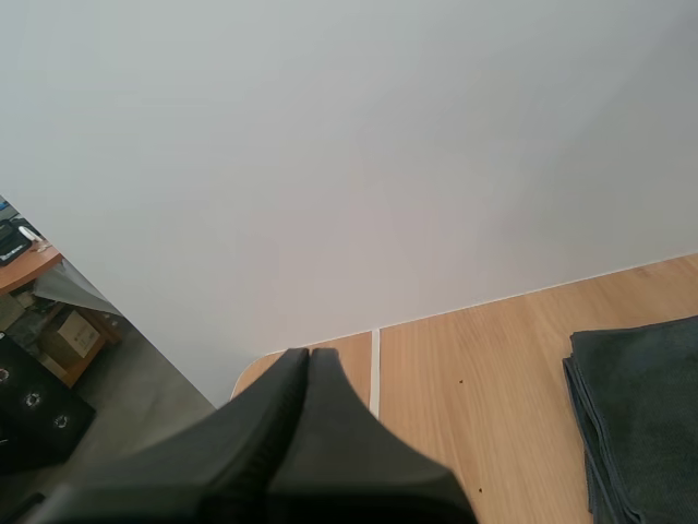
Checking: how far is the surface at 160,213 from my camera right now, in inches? That's 19.6 in.
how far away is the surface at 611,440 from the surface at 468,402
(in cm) About 13.9 cm apart.
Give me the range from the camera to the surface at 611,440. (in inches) Its depth is about 13.5 in.
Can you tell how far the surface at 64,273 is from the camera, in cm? 194.0 cm from the camera.
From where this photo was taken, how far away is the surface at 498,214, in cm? Around 47.8 cm.
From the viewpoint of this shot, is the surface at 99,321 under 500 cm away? Yes
